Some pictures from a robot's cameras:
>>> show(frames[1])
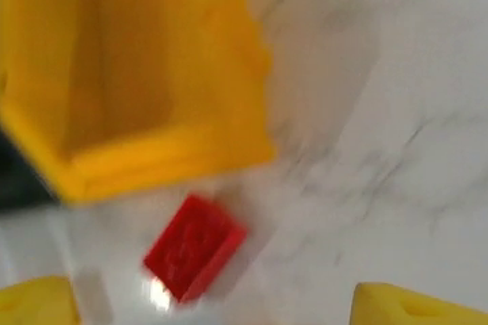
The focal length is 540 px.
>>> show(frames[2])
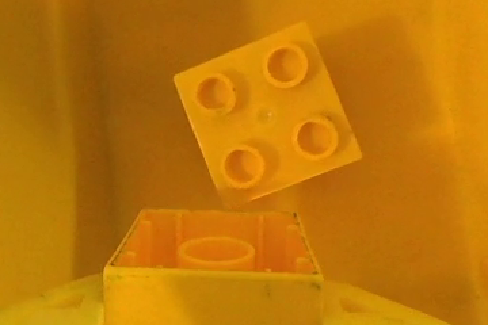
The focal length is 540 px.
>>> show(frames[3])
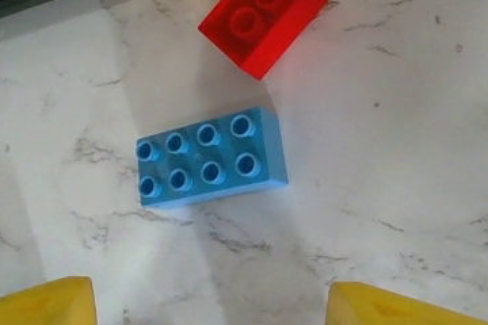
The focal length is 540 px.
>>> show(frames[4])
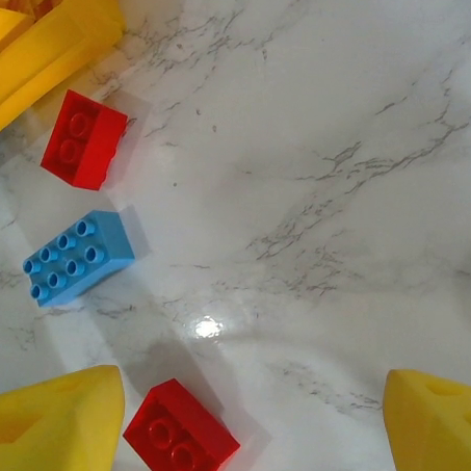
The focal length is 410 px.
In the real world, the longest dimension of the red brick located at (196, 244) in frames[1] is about 4.9 cm.
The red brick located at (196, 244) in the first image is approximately 3.4 cm in width.
